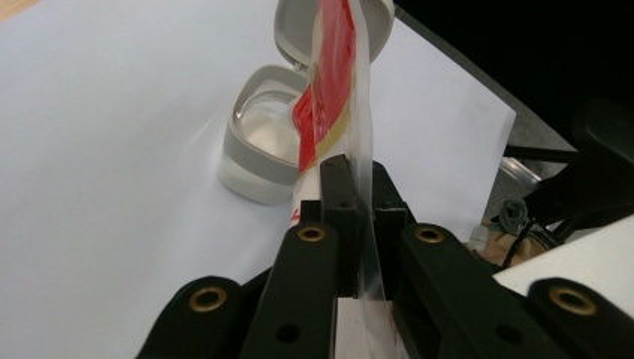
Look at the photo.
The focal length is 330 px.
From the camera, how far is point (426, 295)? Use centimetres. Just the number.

6.2

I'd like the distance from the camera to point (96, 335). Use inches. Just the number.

9.2

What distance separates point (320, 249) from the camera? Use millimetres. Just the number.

70

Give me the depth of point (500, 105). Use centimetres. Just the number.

46.8

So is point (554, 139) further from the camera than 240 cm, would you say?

No.

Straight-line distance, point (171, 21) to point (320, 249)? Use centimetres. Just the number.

35.9

